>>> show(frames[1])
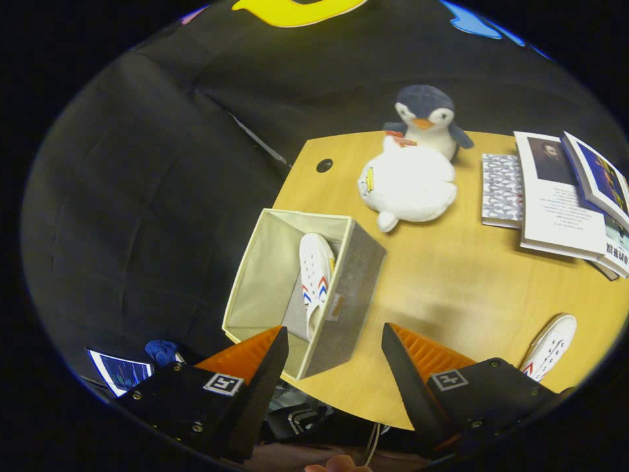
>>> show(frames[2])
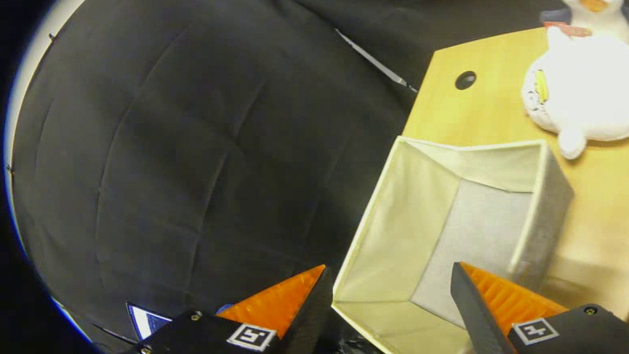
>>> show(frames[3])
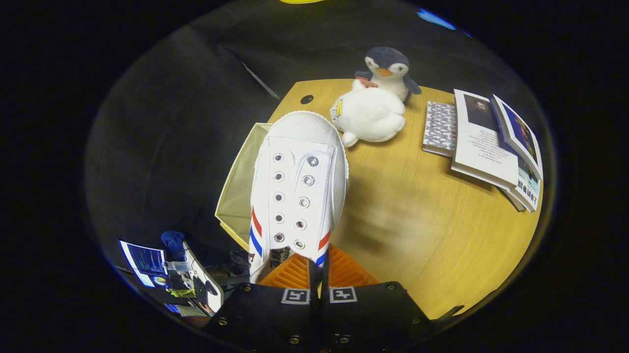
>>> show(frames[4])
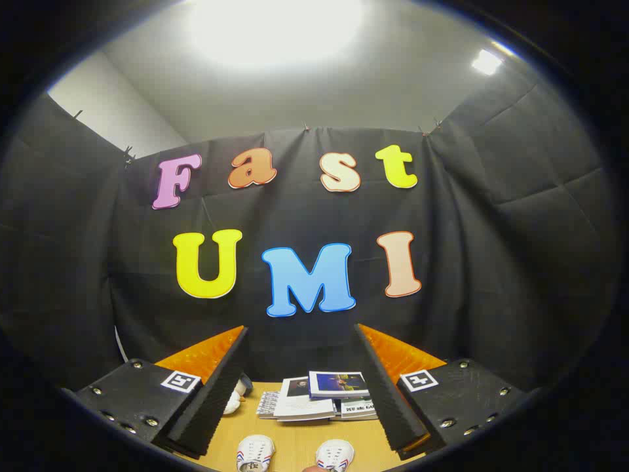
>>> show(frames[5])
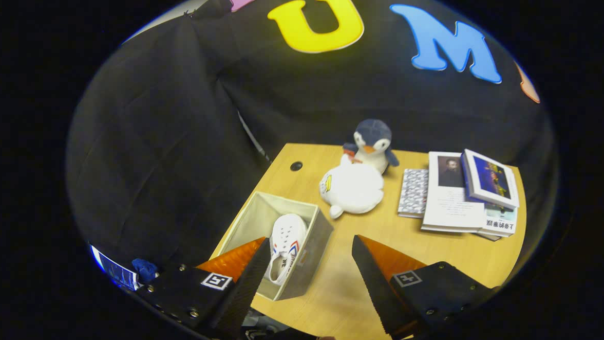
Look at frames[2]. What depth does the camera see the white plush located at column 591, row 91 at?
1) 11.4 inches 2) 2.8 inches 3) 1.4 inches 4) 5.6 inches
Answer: 4
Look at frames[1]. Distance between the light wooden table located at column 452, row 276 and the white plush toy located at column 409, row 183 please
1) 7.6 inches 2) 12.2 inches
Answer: 1
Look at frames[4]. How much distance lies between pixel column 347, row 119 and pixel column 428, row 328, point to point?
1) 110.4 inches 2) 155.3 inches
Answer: 1
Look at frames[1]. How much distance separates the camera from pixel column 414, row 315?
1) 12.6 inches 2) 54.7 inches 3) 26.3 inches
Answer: 1
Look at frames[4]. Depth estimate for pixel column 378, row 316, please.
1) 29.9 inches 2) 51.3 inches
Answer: 1
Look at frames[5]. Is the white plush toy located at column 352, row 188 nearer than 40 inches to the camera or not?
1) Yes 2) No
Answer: 1
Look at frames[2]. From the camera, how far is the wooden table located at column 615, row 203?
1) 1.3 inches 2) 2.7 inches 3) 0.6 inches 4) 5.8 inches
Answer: 4
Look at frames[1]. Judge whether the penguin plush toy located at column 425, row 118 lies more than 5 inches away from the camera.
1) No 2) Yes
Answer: 2
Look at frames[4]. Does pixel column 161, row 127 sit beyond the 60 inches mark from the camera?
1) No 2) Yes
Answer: 2
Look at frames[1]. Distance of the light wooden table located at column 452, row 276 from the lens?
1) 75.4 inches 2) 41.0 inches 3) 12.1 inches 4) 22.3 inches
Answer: 3
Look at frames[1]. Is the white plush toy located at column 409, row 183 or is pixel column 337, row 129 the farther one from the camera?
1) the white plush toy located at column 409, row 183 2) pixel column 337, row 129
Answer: 2
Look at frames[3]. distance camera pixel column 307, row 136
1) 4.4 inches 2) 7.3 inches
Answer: 1
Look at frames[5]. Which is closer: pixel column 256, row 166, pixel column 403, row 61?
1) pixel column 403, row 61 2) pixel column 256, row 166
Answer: 1
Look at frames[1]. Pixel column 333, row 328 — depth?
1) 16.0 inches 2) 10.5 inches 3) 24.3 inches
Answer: 2
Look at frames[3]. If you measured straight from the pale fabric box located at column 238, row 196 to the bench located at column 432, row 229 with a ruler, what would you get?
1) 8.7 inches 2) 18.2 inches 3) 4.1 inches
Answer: 2
